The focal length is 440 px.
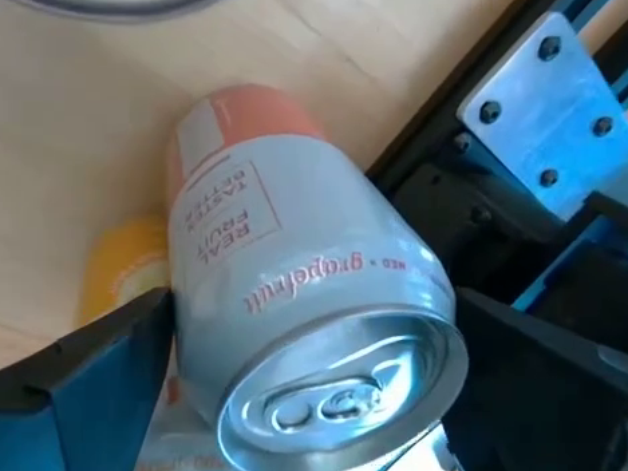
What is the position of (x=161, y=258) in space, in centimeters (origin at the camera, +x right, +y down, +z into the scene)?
(-5.8, 0.9, 16.2)

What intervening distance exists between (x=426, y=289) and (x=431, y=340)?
0.012 metres

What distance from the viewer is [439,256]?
0.165 metres

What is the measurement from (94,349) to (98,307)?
0.336ft

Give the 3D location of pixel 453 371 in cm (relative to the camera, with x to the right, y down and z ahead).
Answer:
(3.0, 3.0, 9.8)

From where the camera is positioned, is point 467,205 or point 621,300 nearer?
point 621,300

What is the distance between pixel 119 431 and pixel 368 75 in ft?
0.523

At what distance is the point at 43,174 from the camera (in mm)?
165

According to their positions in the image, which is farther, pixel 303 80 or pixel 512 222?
pixel 303 80

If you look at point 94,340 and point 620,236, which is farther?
point 620,236

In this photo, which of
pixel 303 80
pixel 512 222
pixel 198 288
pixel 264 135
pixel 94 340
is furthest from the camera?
pixel 303 80

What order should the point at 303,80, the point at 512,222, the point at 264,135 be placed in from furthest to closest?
the point at 303,80, the point at 512,222, the point at 264,135

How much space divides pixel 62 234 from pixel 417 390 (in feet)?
0.522

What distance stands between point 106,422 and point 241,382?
0.93 inches

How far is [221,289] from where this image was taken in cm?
8.7

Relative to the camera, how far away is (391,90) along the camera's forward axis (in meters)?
0.190

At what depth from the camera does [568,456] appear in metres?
0.076

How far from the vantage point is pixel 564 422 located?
7.7 cm

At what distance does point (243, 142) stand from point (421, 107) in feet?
0.351

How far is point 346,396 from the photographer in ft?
0.314

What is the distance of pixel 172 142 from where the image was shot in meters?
0.160

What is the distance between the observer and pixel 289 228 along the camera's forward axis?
9.2 centimetres

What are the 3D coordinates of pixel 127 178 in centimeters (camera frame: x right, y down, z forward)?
(-7.8, -2.4, 17.6)
